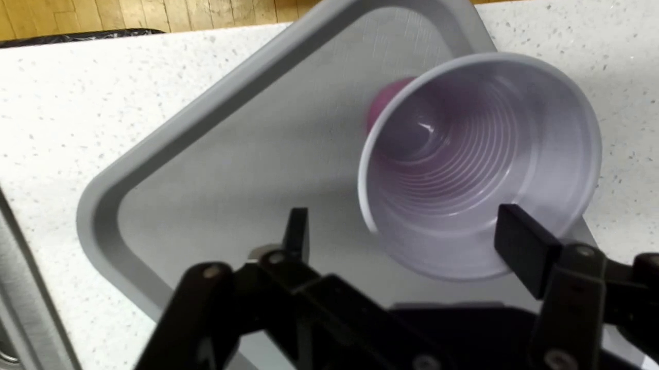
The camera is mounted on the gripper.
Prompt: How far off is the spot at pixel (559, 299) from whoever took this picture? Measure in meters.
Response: 0.087 meters.

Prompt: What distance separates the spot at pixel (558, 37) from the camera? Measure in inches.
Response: 9.5 inches.

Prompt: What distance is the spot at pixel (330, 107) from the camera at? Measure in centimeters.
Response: 24.9 centimeters.

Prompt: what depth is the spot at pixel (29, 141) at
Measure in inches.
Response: 9.9 inches.

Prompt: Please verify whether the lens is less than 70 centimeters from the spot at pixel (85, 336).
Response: Yes.

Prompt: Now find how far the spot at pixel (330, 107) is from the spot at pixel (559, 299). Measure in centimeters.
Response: 18.7 centimeters.

